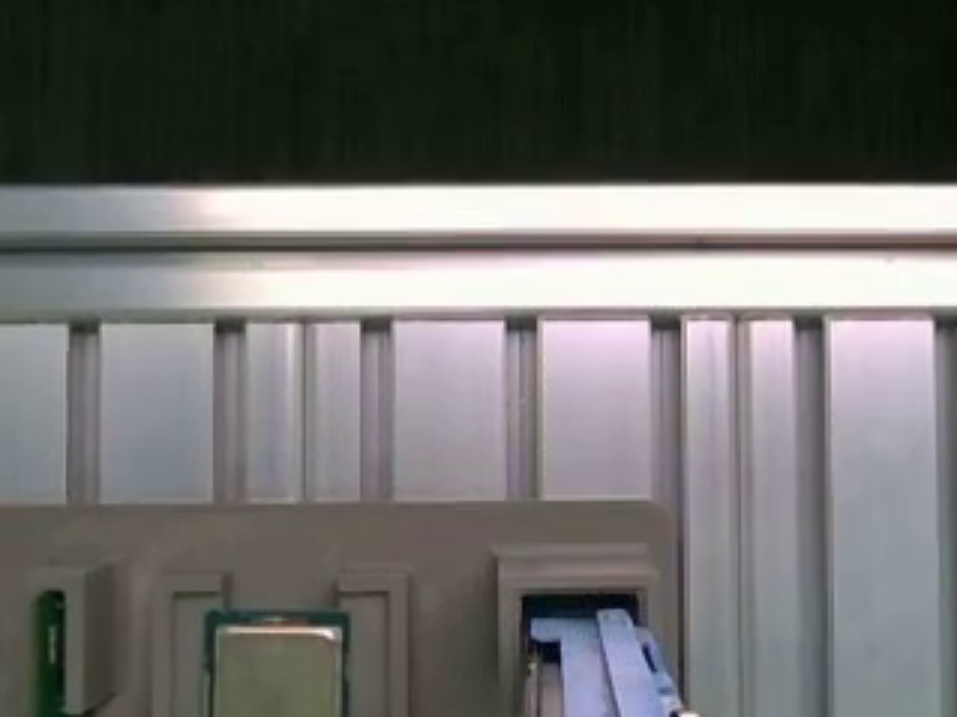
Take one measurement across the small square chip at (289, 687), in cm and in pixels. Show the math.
Actual span ≈ 3.6 cm
Edge pixels: (205, 687), (346, 687)
Span in pixels = 346 - 205 = 141 px
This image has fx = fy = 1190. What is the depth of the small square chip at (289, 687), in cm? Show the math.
Distance from the camera = focal length × actual span / span in pixels = 1190 × 3.6 / 141 = 30.4 cm
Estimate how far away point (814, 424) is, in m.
0.33
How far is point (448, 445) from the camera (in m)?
0.32
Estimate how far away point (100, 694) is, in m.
0.30
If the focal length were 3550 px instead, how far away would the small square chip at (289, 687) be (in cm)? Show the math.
Distance from the camera = focal length × actual span / span in pixels = 3550 × 3.6 / 141 = 90.6 cm
